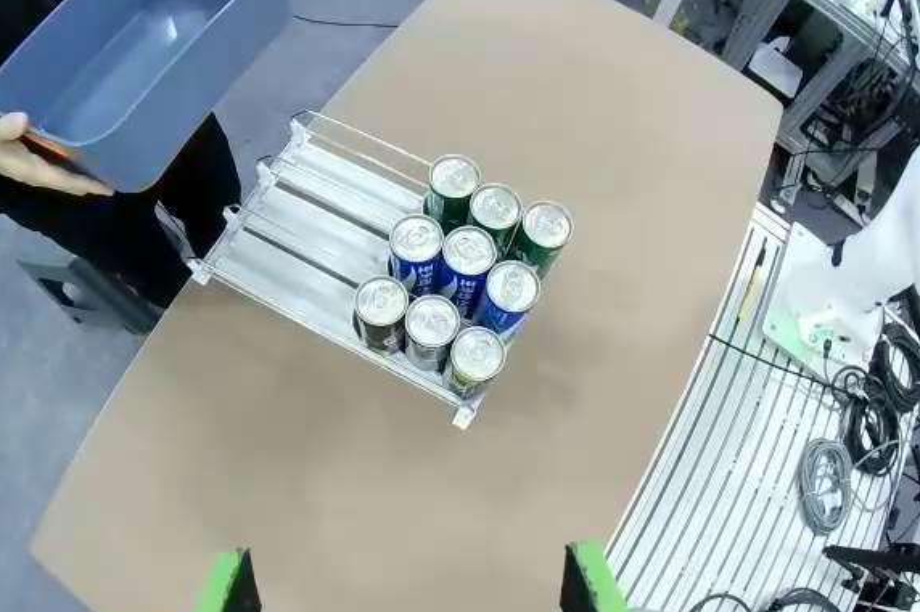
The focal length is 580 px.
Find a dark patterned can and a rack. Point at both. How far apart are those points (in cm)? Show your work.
Dark patterned can: at (513, 285), depth ~ 53.4 cm
Rack: at (306, 240), depth ~ 68.9 cm
Offset across the image ~ 23.9 cm
Depth offset = 68.9 - 53.4 = 15.5 cm
Distance = sqrt(offset across the image**2 + depth offset**2) = sqrt(23.9**2 + 15.5**2) = 28.5 cm
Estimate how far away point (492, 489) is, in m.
0.637
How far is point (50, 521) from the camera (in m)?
0.615
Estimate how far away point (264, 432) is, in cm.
64.5
